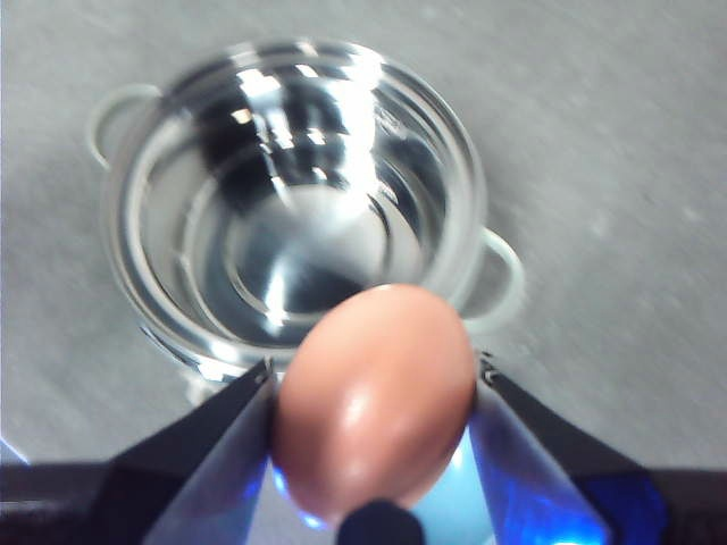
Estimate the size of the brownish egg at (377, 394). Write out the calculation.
True size ≈ 5.6 cm
Opposite edges: (317, 516), (429, 292)
Size in pixels = √((429 − 317)² + (516 − 292)²) = 250 px
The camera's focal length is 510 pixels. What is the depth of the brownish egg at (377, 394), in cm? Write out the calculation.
Depth = focal length × true size ÷ size in pixels = 510 × 5.6 ÷ 250 = 11.4 cm
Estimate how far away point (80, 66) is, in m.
0.502
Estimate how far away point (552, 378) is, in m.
0.424
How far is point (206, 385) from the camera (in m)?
0.415
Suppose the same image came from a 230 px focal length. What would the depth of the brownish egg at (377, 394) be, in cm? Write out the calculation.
Depth = focal length × true size ÷ size in pixels = 230 × 5.6 ÷ 250 = 5.2 cm
